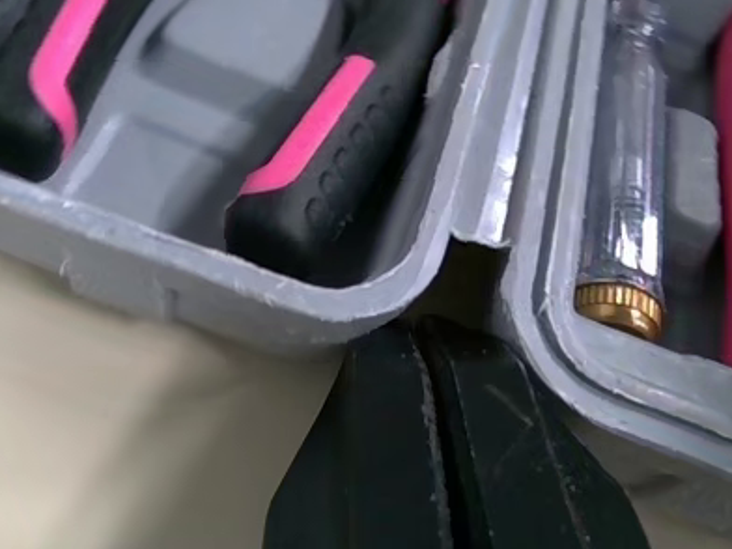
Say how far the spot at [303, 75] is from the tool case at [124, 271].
Approx. 0.039 m.
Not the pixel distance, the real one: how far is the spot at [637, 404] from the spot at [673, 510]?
Approx. 0.022 m.
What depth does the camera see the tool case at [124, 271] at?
Approx. 0.079 m.
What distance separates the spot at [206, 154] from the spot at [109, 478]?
Approx. 0.042 m.
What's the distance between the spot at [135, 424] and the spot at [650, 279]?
Approx. 0.064 m.
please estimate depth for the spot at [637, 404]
Approx. 0.080 m.
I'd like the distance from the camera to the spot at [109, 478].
Approx. 0.080 m.
